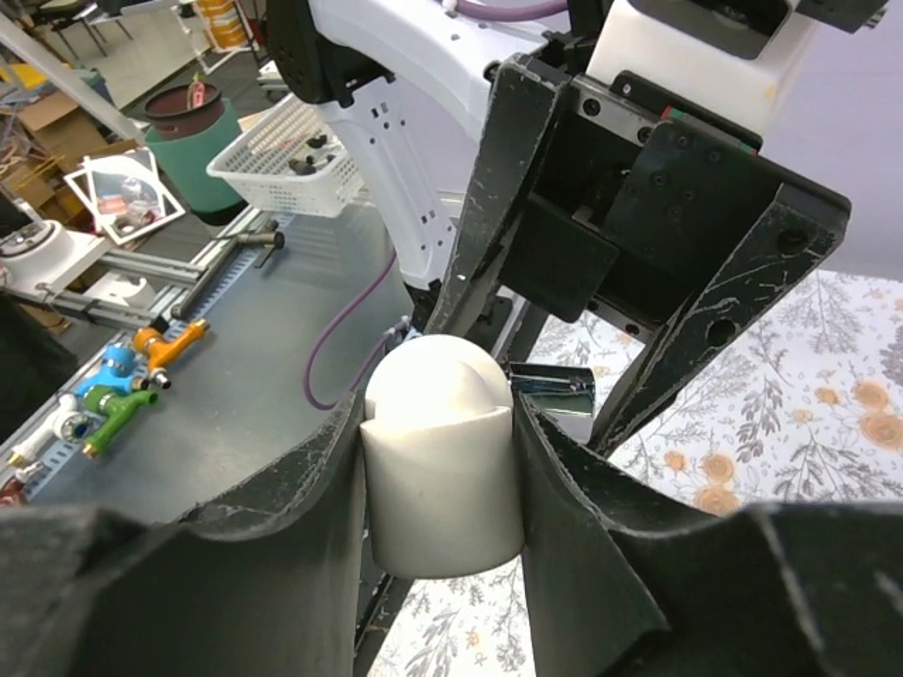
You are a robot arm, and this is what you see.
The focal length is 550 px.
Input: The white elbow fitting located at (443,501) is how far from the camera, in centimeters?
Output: 10.6 cm
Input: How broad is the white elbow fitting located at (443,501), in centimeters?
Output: 3.0 cm
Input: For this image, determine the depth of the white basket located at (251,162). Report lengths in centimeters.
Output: 101.1 cm
